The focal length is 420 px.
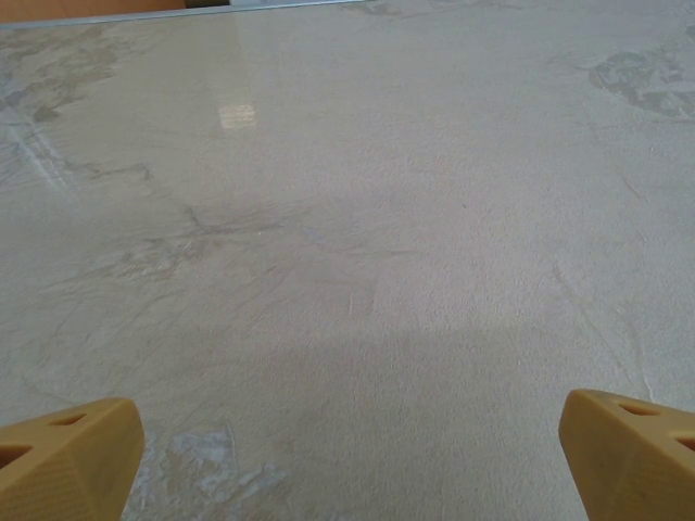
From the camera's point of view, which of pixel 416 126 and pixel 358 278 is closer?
pixel 358 278

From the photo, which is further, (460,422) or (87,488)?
(460,422)

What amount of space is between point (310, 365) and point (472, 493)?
7.1cm

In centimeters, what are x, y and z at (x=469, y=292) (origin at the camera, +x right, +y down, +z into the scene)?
(5.4, 1.5, 18.1)

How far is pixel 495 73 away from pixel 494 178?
0.105 m

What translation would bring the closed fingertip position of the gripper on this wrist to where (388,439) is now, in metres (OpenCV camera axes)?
(0.015, 0.029, 0.053)

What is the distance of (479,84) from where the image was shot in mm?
276

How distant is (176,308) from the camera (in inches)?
7.16

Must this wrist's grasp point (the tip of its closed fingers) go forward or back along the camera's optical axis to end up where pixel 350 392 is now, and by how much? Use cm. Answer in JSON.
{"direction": "forward", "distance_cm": 6.4}

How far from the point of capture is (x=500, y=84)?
0.275m

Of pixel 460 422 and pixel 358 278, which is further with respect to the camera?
pixel 358 278

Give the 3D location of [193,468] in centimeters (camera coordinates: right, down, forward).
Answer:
(-5.1, 7.2, 14.3)

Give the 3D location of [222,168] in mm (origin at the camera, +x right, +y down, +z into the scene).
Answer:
(-67, -50, 235)

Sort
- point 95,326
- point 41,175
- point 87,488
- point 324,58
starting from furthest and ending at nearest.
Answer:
point 324,58, point 41,175, point 95,326, point 87,488

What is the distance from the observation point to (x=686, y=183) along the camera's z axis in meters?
0.215

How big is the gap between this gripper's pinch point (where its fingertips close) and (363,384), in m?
0.067

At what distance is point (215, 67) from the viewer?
0.300 metres

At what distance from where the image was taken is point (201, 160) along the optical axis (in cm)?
24.1

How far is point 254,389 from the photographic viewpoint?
0.159m

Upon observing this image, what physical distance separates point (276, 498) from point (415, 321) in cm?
8.2

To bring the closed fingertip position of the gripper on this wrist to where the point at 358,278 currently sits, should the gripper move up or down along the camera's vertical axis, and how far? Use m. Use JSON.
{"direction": "up", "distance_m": 0.025}

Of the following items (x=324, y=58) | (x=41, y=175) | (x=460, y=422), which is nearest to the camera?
(x=460, y=422)

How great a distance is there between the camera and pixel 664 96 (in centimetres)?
26.1

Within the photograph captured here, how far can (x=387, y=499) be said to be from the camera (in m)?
0.136

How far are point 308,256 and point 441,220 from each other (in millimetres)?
67

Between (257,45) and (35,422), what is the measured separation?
0.306 m

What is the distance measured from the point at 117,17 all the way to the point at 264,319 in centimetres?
33.2
